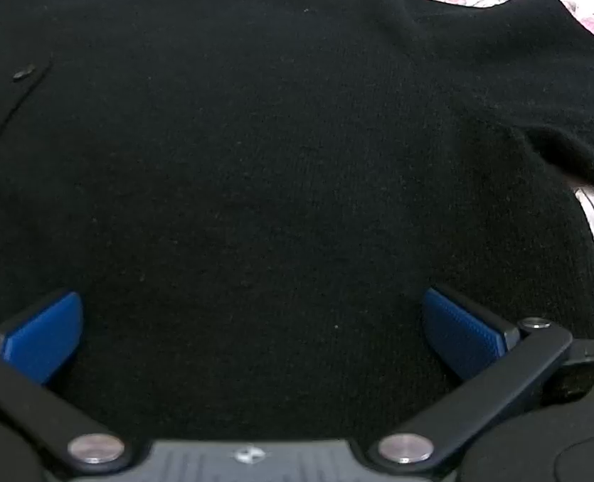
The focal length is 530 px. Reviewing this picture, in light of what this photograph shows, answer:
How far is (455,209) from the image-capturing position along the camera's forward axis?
6.50 inches

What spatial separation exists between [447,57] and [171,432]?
204 mm

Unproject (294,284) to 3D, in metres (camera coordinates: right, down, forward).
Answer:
(-0.001, 0.012, 0.146)

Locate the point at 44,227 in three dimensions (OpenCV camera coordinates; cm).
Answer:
(-7.9, -0.3, 15.2)

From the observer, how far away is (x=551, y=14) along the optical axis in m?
0.240

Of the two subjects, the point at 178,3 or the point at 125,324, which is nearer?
the point at 125,324

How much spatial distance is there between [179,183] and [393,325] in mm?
83

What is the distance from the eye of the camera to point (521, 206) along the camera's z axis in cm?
16.0

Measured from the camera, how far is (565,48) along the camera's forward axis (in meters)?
0.237

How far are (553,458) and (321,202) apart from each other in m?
0.120

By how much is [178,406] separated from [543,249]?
0.112 metres

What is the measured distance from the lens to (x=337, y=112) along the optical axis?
7.85 inches

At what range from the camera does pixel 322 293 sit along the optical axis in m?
0.144

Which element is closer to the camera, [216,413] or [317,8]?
[216,413]

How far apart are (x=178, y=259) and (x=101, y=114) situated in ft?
0.280

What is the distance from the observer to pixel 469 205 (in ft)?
0.545

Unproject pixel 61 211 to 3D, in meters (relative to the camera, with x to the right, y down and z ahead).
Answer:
(-0.075, -0.008, 0.158)

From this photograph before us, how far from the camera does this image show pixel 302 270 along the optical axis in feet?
0.487

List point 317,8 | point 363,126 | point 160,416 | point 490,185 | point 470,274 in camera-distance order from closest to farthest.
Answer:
point 160,416
point 470,274
point 490,185
point 363,126
point 317,8

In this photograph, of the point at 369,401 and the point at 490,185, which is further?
the point at 490,185

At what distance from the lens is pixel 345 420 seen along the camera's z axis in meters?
0.120

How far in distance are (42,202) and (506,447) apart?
154 mm

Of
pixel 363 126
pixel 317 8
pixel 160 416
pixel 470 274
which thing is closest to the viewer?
pixel 160 416
